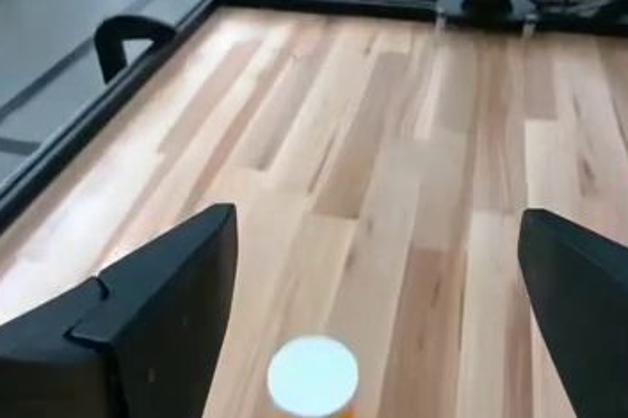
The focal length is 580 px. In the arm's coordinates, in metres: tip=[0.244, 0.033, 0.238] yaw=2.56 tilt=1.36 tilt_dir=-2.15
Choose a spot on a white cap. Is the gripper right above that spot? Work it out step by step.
White cap: at (314, 370)
Going straight down, the gripper lands: below the picture
Offset right in the picture ≈ -0.027 m
Offset up in the picture ≈ 0.095 m
Picture right, in the arm's axes = (cos(yaw), sin(yaw)) = (cos(2.56), sin(2.56)) = (-0.836, 0.549)
Picture up, in the arm's axes = (-sin(yaw), cos(yaw)) = (-0.549, -0.836)
Move = offset right · picture right + offset up · picture up = -0.027 · (-0.836, 0.549) + 0.095 · (-0.549, -0.836) = (-0.030, -0.094) m
New position = tip + move = (0.244, 0.033) + (-0.030, -0.094) = (0.214, -0.061) m
Distance to move = √((-0.030)² + (-0.094)²) = 0.099 m
Lined up (within 0.02 m)? 0.099 ≥ 0.02, so no
